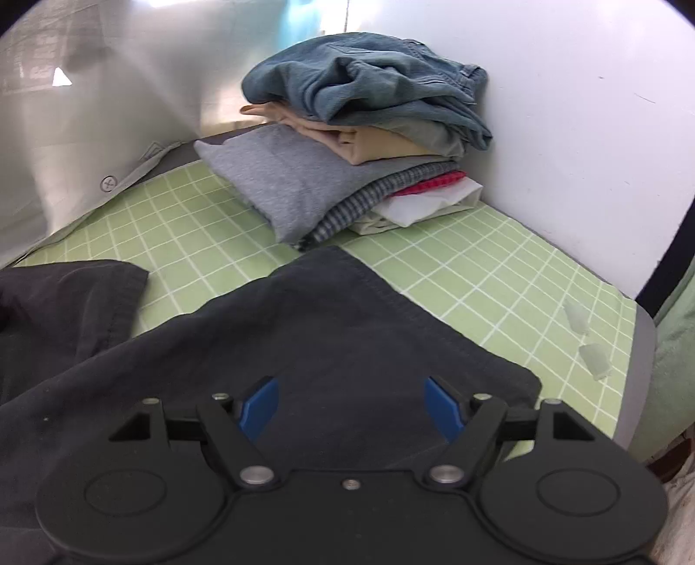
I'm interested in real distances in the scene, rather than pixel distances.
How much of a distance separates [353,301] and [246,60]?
46.4 cm

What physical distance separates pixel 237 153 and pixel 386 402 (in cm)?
31.8

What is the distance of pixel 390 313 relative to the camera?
29.9 centimetres

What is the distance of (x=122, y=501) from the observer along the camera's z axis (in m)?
0.039

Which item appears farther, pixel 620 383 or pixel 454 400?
pixel 620 383

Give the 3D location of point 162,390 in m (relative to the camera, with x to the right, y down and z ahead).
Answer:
(-0.138, 0.064, 0.197)

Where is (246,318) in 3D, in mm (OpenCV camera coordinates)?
(-85, 14, 246)

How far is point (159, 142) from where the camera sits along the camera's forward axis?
1.384ft

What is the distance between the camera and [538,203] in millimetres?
460

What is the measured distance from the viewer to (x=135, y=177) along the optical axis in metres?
0.407

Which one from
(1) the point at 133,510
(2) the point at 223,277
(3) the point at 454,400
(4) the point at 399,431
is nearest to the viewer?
(1) the point at 133,510

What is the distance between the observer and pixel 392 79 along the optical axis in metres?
0.254

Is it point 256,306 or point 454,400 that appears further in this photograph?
point 256,306

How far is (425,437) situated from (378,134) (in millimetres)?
306

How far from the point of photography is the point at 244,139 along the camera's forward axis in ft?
1.205

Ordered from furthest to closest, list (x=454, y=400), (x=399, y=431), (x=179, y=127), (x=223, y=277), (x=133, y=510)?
1. (x=179, y=127)
2. (x=223, y=277)
3. (x=399, y=431)
4. (x=454, y=400)
5. (x=133, y=510)

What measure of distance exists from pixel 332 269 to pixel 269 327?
89 mm

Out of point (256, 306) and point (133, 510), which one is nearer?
point (133, 510)

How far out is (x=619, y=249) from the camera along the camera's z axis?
0.378 m

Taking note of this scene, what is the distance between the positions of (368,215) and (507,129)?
0.299 metres

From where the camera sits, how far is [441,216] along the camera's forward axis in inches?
18.28

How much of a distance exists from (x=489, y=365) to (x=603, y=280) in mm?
347

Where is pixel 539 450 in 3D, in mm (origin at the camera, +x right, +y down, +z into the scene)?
(41, 33, 57)
